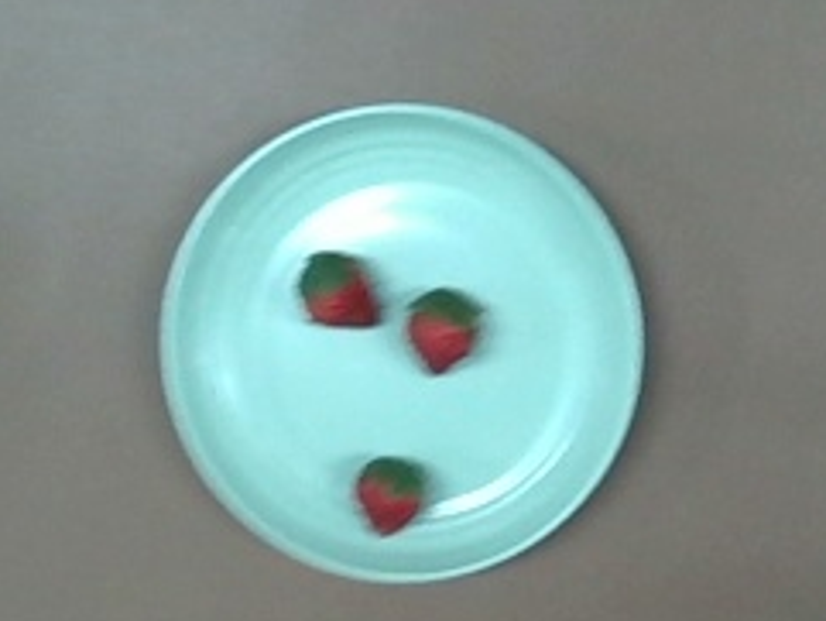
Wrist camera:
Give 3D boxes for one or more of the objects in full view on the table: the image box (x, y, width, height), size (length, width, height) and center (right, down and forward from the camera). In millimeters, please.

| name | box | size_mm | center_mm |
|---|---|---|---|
| turquoise plate | [161, 103, 483, 480] | [197, 195, 21] | [-3, 17, 573] |

